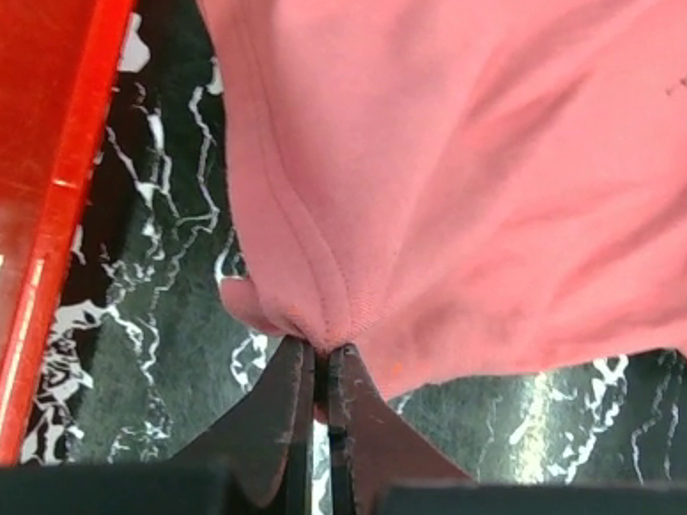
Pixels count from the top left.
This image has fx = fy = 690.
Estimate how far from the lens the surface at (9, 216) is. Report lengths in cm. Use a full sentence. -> The surface at (9, 216) has a depth from the camera of 32.9 centimetres.
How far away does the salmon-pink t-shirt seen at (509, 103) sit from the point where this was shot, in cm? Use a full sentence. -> The salmon-pink t-shirt seen at (509, 103) appears at a camera distance of 35.1 centimetres.
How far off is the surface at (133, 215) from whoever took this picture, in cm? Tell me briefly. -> The depth of the surface at (133, 215) is 34.7 centimetres.
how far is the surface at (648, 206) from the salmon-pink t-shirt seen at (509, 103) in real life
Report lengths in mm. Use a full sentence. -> The salmon-pink t-shirt seen at (509, 103) and the surface at (648, 206) sit about 101 millimetres from each other.
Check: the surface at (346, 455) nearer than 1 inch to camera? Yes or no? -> no
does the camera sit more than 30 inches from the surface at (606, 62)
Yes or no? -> no
